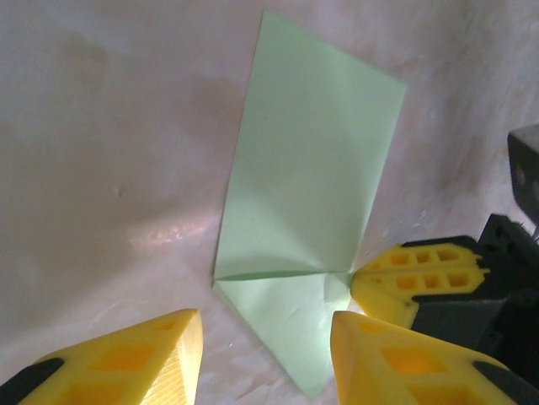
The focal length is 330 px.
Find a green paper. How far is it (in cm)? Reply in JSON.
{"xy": [321, 113], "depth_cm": 13.9}
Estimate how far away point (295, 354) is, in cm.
18.6
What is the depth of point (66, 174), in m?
0.086
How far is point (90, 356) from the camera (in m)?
0.066
